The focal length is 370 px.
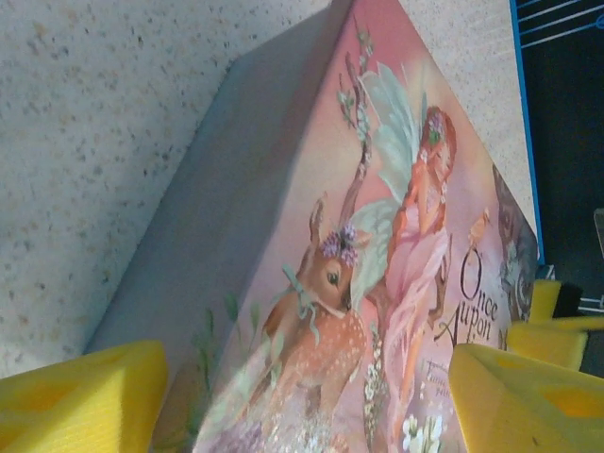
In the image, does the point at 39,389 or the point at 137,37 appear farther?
the point at 137,37

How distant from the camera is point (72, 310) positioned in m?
0.139

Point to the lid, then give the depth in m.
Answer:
(377, 245), 0.128 m

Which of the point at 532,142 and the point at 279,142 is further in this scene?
the point at 532,142

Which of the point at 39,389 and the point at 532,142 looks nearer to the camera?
the point at 39,389

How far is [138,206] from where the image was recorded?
0.156 m

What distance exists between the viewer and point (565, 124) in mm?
552

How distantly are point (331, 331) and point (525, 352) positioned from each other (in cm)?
16.2

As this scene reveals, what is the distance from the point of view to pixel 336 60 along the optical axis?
117 millimetres

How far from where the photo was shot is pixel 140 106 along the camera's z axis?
15.7 cm

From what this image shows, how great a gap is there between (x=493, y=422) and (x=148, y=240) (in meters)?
0.133

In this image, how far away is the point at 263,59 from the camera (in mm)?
159

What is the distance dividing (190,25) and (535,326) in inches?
9.68

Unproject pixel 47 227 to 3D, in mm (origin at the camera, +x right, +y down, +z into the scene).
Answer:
(-94, 1, 134)

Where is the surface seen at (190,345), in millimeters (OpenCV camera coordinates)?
(-30, 32, 97)

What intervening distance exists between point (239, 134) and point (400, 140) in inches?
2.40

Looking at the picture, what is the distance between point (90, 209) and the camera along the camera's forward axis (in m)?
0.144

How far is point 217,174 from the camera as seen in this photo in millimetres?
136
